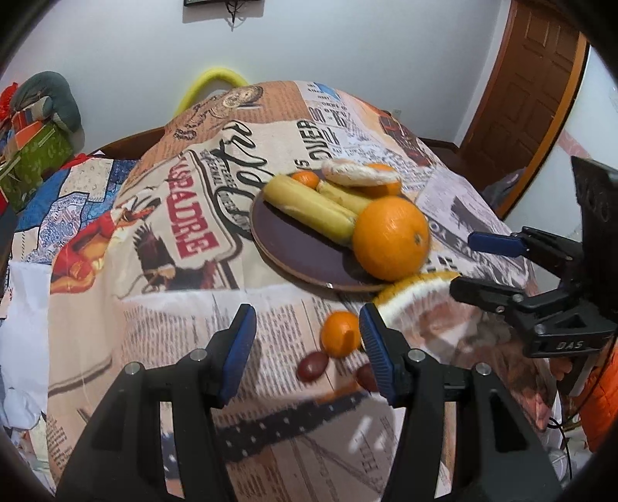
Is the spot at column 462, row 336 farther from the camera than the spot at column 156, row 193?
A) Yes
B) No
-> B
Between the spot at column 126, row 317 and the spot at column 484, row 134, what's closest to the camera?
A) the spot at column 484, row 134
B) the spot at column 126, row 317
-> B
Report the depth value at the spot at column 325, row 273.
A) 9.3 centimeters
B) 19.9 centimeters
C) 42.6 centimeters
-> B
